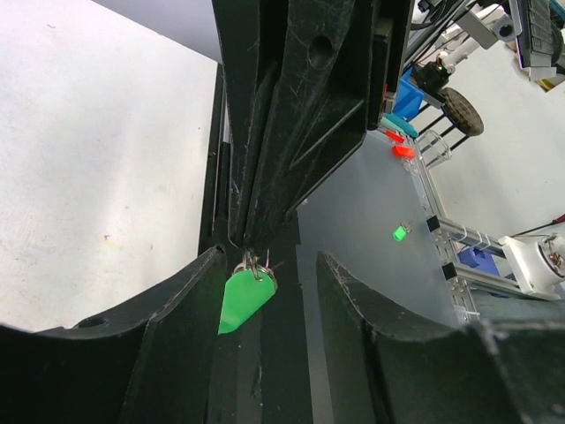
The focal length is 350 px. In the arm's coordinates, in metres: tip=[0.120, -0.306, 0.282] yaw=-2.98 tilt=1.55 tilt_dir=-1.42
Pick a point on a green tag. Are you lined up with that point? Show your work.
Green tag: at (245, 293)
Where the gripper would land if lowered vertically: (260, 263)
Offset right in the image: about 0.001 m
Offset up in the image: about -0.008 m
Image right, in the arm's axes = (cos(yaw), sin(yaw)) = (cos(-2.98), sin(-2.98)) = (-0.987, -0.161)
Image up, in the arm's axes = (-sin(yaw), cos(yaw)) = (0.161, -0.987)
Move = offset right * image right + offset up * image up = 0.001 * (-0.987, -0.161) + (-0.008) * (0.161, -0.987) = (-0.002, 0.008) m
Target = tip + move = (0.120, -0.306) + (-0.002, 0.008) = (0.118, -0.298) m
Length of the move = sqrt((-0.002)^2 + 0.008^2) = 0.008 m
Lined up (within 0.02 m)? 0.008 < 0.02, so yes
